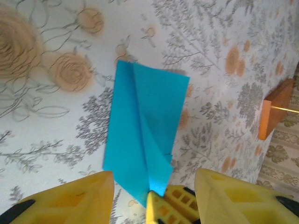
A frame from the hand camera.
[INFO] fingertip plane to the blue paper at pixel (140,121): 3.7in
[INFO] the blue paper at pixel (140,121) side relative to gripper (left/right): left
